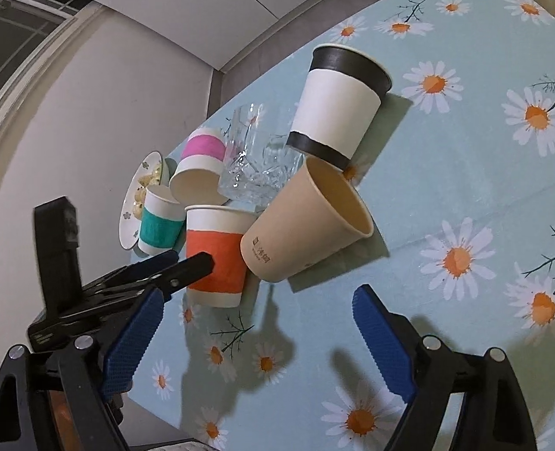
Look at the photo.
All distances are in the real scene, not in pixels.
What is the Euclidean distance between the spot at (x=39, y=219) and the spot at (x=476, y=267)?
303 millimeters

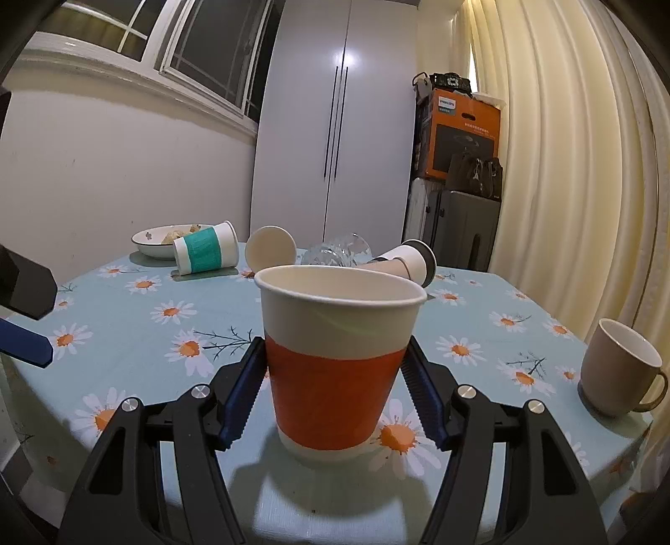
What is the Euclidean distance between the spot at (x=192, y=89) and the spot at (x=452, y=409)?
1219 millimeters

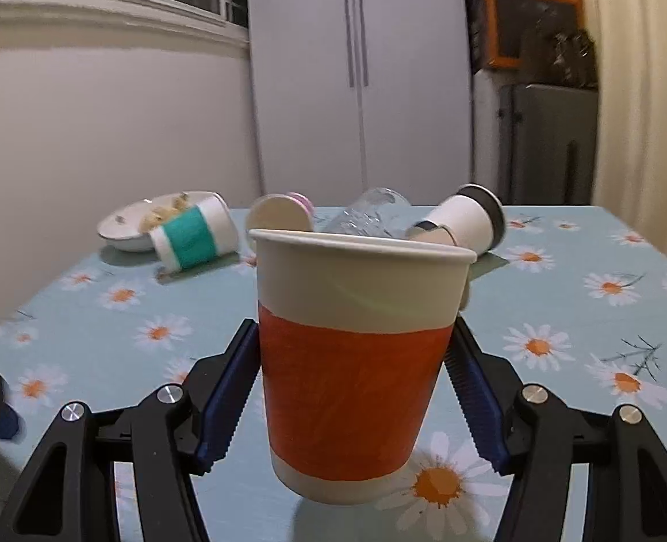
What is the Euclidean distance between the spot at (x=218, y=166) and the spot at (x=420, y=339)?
1382 millimeters

